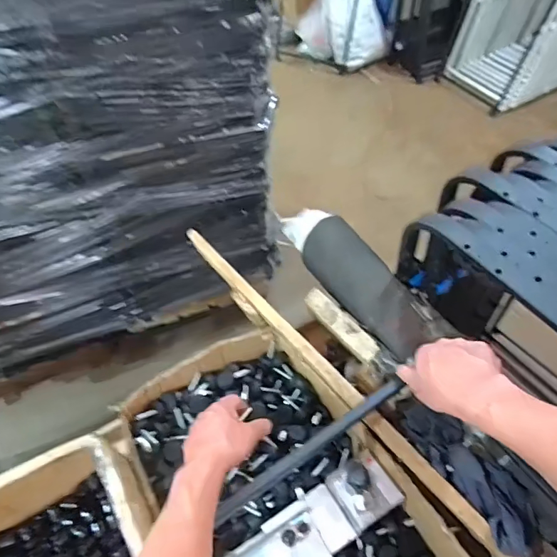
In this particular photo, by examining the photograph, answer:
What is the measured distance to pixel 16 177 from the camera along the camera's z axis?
971mm

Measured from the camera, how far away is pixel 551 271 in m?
0.547

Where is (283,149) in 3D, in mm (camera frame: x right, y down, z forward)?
(33, -794, 2717)

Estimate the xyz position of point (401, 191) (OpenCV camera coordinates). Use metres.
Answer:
(0.674, -0.475, 2.412)

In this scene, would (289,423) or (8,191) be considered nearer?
(289,423)

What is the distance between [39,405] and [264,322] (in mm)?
1245

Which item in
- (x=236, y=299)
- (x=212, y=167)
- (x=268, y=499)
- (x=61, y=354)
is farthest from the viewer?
(x=61, y=354)

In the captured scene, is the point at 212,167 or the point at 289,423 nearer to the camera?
the point at 289,423

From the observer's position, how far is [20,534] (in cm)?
66.4

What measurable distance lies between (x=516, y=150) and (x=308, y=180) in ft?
6.490

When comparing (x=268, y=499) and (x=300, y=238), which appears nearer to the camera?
(x=268, y=499)

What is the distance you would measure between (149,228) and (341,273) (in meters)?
0.688

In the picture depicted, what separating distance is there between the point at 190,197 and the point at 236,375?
643 millimetres

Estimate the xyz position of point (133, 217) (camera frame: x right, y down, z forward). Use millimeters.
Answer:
(-399, -167, 1209)

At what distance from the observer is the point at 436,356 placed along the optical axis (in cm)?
53.4

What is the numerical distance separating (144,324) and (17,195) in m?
0.691

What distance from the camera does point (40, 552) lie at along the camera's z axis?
2.157 feet

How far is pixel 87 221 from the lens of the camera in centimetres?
113.8

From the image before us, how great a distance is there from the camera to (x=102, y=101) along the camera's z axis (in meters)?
0.929

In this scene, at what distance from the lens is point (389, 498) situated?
631 millimetres

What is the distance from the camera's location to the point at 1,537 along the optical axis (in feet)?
2.131

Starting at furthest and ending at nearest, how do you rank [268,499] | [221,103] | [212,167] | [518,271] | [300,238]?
1. [212,167]
2. [221,103]
3. [300,238]
4. [268,499]
5. [518,271]

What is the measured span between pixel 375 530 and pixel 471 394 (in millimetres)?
316
